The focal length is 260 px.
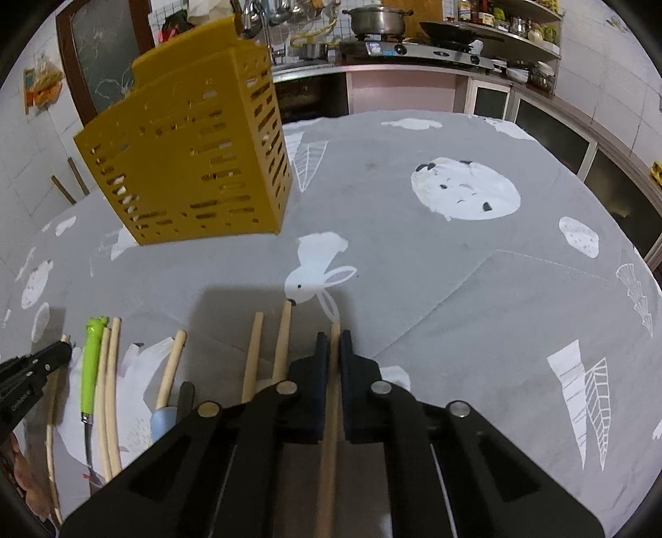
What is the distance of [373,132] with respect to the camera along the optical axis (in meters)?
0.256

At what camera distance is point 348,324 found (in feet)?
0.435

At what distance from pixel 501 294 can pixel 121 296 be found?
0.917ft

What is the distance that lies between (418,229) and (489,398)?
0.116 m

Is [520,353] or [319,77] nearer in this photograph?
[520,353]

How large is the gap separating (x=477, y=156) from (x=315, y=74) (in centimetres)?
73.8

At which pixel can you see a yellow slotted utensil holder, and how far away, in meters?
(190, 165), 0.134 meters

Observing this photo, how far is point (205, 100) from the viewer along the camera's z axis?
0.332ft

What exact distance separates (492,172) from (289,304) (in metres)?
0.231

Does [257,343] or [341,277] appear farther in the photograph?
[341,277]

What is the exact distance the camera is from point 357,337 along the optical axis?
12.7 cm

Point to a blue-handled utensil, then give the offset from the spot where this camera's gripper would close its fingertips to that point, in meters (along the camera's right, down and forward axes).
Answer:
(161, 419), offset (-0.091, 0.042, -0.034)

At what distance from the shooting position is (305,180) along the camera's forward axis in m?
0.213

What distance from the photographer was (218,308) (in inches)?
5.70

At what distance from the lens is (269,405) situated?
0.064 m

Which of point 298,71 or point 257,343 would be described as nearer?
point 257,343

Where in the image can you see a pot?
(376, 20)

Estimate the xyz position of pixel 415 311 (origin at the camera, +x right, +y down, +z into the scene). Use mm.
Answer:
(45, 21, 133)

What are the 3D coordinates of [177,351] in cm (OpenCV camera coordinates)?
(-9.1, 4.7, 12.5)

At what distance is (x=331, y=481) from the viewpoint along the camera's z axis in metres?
0.085
